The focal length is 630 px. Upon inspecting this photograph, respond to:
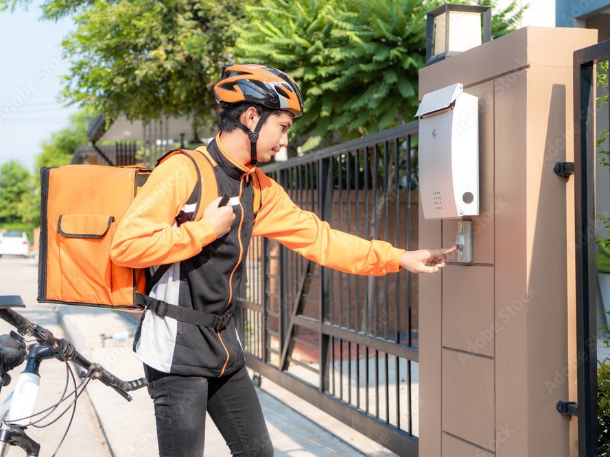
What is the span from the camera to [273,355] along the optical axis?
288 inches

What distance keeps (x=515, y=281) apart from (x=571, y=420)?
0.57 meters

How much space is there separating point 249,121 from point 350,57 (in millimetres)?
4905

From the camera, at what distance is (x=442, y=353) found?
286 cm

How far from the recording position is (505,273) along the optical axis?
8.00ft

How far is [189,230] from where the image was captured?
7.04 feet

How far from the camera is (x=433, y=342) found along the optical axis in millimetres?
2940

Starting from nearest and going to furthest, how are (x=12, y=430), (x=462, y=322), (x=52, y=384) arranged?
(x=12, y=430), (x=462, y=322), (x=52, y=384)

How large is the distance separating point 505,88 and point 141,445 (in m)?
3.60

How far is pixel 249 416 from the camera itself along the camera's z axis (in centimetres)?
247

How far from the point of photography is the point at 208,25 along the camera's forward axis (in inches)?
409

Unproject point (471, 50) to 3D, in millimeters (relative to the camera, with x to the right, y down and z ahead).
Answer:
(690, -741, 2610)

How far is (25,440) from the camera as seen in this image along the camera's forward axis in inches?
89.3

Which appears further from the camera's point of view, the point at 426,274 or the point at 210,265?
the point at 426,274

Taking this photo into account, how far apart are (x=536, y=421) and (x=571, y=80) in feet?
4.21

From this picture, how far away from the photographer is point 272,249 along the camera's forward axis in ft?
22.0

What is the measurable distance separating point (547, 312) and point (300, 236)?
105 cm

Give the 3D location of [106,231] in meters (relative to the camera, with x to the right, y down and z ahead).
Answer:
(-0.75, 0.01, 2.36)

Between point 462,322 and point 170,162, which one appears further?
point 462,322

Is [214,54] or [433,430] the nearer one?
[433,430]

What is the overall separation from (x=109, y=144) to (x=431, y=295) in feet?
81.2

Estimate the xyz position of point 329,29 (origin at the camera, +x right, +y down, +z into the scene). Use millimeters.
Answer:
(288, -2324, 7329)

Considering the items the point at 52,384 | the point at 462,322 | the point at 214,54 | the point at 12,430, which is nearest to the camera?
the point at 12,430
